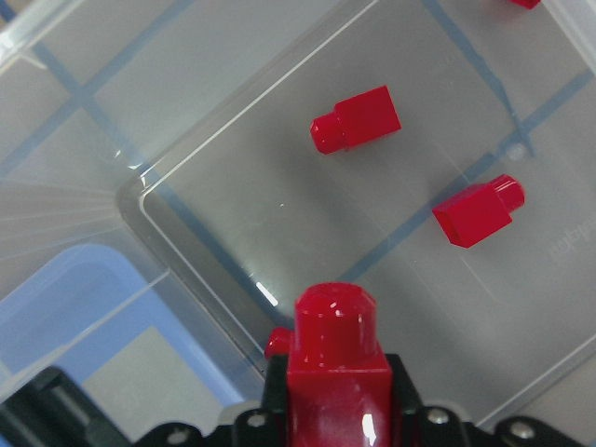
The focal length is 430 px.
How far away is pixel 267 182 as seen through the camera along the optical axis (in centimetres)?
37.1

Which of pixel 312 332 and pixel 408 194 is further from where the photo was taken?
pixel 408 194

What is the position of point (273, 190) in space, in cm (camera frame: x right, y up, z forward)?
(-2.5, 2.8, 37.1)

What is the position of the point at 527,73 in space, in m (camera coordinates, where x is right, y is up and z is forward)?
(0.185, 0.123, 0.352)

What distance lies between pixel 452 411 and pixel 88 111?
0.347 meters

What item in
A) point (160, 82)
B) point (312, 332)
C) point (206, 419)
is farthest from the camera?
point (206, 419)

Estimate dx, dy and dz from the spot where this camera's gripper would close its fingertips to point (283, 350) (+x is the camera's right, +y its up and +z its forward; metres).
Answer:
(-0.027, -0.047, 0.194)

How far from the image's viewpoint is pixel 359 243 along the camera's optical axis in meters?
0.373

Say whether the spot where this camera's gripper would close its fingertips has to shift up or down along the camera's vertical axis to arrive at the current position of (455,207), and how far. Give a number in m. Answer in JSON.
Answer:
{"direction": "up", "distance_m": 0.071}

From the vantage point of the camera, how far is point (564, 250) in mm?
370

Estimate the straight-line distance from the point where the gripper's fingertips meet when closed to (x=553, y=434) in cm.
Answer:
7.6

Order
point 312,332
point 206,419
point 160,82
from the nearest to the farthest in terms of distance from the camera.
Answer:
point 312,332, point 160,82, point 206,419

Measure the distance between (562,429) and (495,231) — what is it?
0.204 m

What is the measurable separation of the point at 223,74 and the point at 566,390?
1.331 feet

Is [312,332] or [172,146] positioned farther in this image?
[172,146]

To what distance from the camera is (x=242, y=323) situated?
0.378 metres

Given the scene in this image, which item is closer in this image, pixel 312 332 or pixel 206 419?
pixel 312 332

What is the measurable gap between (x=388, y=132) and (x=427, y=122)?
0.053 metres

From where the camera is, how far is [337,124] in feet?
1.109

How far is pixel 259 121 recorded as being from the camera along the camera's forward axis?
36.6 cm

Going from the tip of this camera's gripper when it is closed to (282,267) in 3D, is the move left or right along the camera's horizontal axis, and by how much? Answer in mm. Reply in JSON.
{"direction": "left", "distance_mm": 29}

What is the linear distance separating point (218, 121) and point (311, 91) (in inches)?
3.26

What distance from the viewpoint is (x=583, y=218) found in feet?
1.204

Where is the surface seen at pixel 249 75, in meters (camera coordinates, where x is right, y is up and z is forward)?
(-0.045, 0.123, 0.362)

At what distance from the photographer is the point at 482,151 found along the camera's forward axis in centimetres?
36.1

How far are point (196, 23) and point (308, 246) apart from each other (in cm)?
20.4

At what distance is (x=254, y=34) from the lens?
0.356 m
